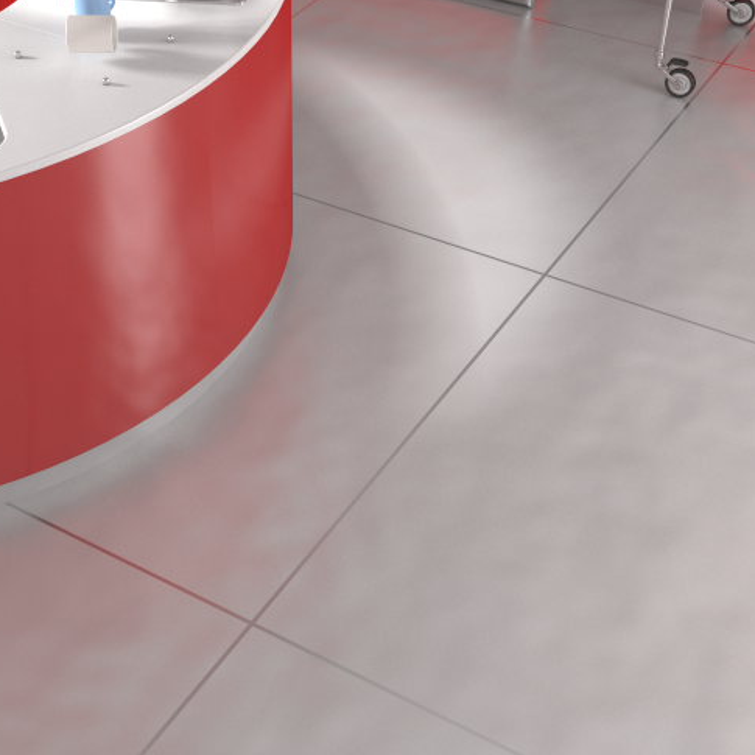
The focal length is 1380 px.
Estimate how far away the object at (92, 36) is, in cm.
301.2
